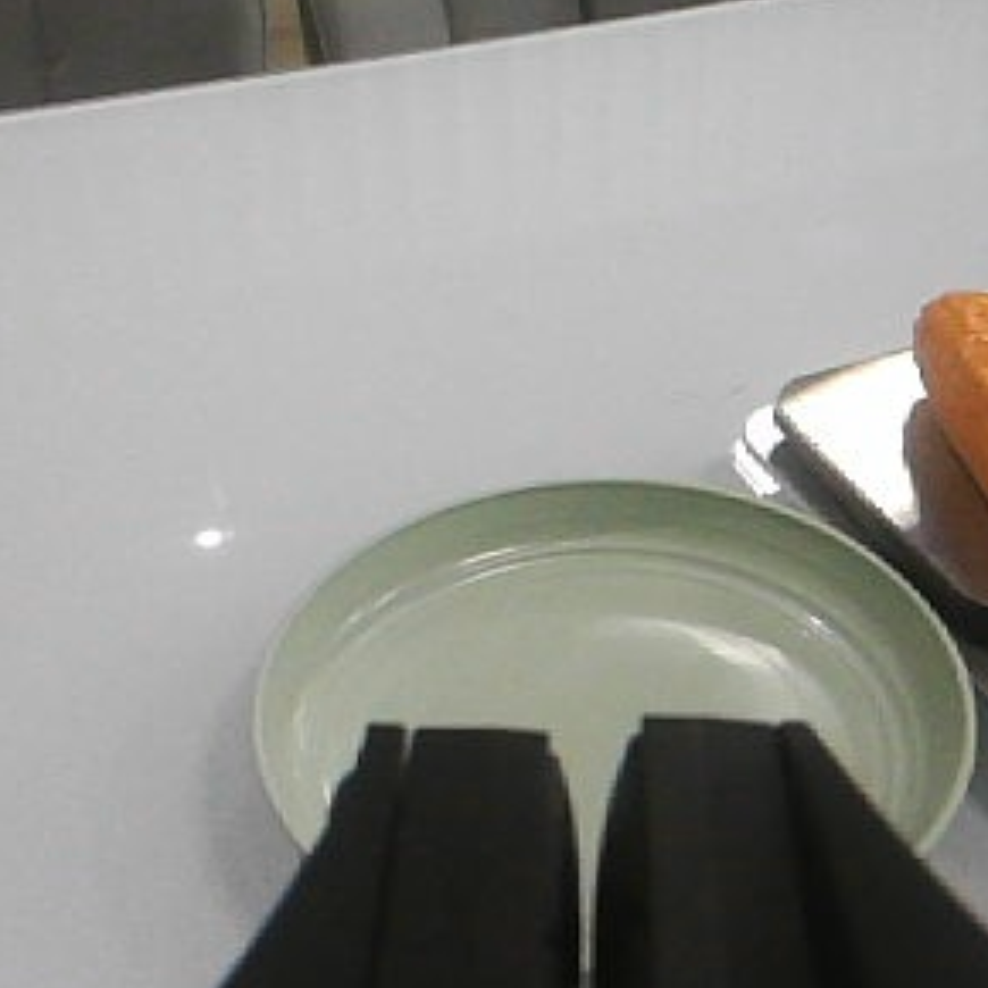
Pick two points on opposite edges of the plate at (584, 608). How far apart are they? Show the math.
Physical size ≈ 19.7 cm
Opposite edges: (256, 709), (952, 646)
Size in the image = √((952 - 256)² + (709 - 646)²) = 699 px
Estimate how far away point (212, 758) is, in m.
0.483
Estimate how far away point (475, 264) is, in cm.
73.8
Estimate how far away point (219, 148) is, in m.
0.845
